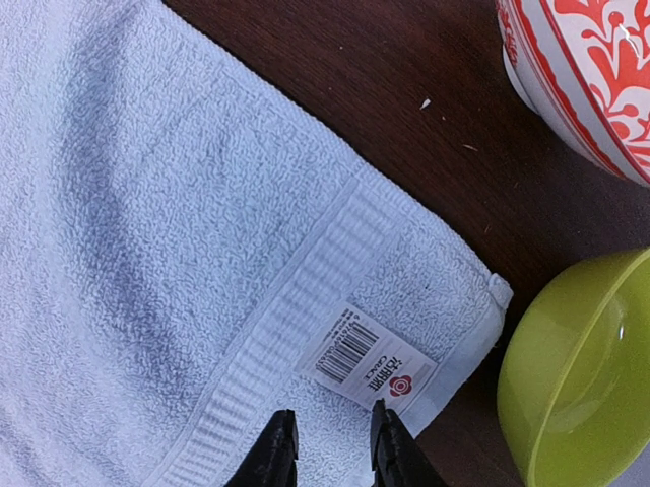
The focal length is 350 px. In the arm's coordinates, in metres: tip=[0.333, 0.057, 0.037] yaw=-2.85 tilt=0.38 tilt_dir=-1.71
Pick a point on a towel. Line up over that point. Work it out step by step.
Towel: at (190, 225)
Going straight down, the gripper lands at: (323, 387)
Error right in the image ~ -0.043 m
Error up in the image ~ 0.060 m
Image right, in the arm's axes = (cos(yaw), sin(yaw)) = (cos(-2.85), sin(-2.85)) = (-0.958, -0.287)
Image up, in the arm's axes = (-sin(yaw), cos(yaw)) = (0.287, -0.958)
Move = error right * image right + error up * image up = -0.043 * (-0.958, -0.287) + 0.060 * (0.287, -0.958) = (0.058, -0.045) m
Goal = tip + move = (0.333, 0.057) + (0.058, -0.045) = (0.391, 0.012) m
Distance to move = sqrt(0.058**2 + (-0.045)**2) = 0.073 m
Lined up before moving (within 0.02 m)? 0.073 >= 0.02, so no
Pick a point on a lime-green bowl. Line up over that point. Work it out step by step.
Lime-green bowl: at (574, 380)
Going straight down, the gripper lands at: (323, 387)
Error right in the image ~ 0.122 m
Error up in the image ~ -0.019 m, after correcting for the viewing angle (in raw pixels, the point is above the landing spot)
Image right, in the arm's axes = (cos(yaw), sin(yaw)) = (cos(-2.85), sin(-2.85)) = (-0.958, -0.287)
Image up, in the arm's axes = (-sin(yaw), cos(yaw)) = (0.287, -0.958)
Move = error right * image right + error up * image up = 0.122 * (-0.958, -0.287) + (-0.019) * (0.287, -0.958) = (-0.122, -0.017) m
Goal = tip + move = (0.333, 0.057) + (-0.122, -0.017) = (0.211, 0.040) m
Distance to move = sqrt((-0.122)**2 + (-0.017)**2) = 0.123 m
Lined up before moving (within 0.02 m)? 0.123 >= 0.02, so no
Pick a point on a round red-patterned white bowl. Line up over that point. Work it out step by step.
Round red-patterned white bowl: at (567, 88)
Going straight down, the gripper lands at: (323, 387)
Error right in the image ~ 0.057 m
Error up in the image ~ 0.093 m
Image right, in the arm's axes = (cos(yaw), sin(yaw)) = (cos(-2.85), sin(-2.85)) = (-0.958, -0.287)
Image up, in the arm's axes = (-sin(yaw), cos(yaw)) = (0.287, -0.958)
Move = error right * image right + error up * image up = 0.057 * (-0.958, -0.287) + 0.093 * (0.287, -0.958) = (-0.028, -0.105) m
Goal = tip + move = (0.333, 0.057) + (-0.028, -0.105) = (0.305, -0.048) m
Distance to move = sqrt((-0.028)**2 + (-0.105)**2) = 0.109 m
Lined up before moving (within 0.02 m)? 0.109 >= 0.02, so no
